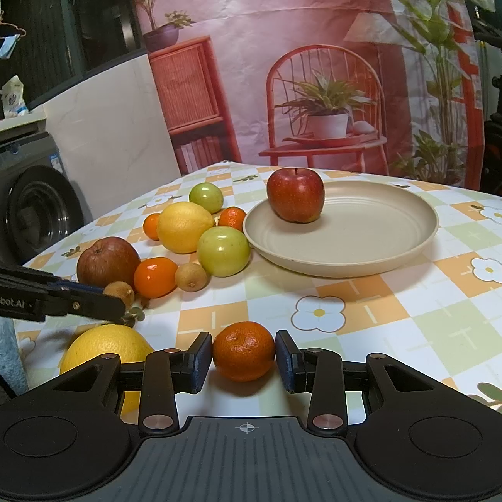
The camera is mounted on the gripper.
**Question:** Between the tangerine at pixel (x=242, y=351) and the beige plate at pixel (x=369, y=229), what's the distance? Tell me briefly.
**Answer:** Best guess: 0.205 m.

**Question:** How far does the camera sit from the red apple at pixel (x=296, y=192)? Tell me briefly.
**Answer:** Roughly 0.282 m.

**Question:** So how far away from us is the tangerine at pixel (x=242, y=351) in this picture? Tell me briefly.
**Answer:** I'd say 0.136 m.

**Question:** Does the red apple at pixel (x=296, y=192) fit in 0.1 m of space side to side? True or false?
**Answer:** true

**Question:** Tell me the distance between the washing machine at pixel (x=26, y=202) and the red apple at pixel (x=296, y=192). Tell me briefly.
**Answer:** Close to 1.254 m.

